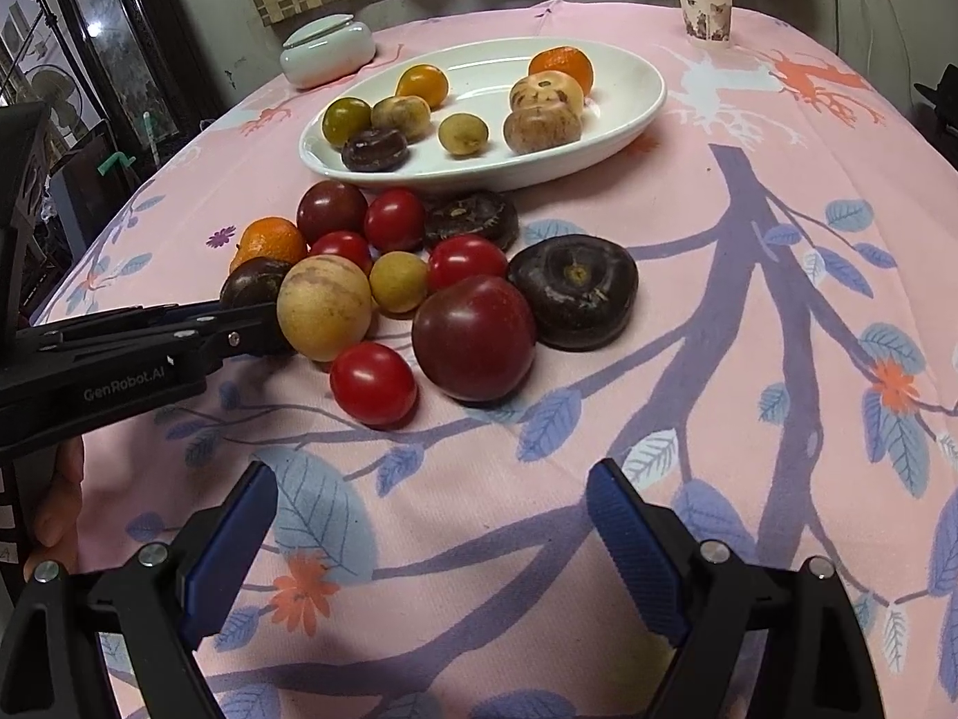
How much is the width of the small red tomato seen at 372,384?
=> roughly 0.031 m
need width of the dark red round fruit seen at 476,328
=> Somewhere near 0.039 m.
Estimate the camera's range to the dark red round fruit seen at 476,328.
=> Maybe 0.125 m.
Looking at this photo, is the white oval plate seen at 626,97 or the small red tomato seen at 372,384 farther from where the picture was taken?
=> The white oval plate is further.
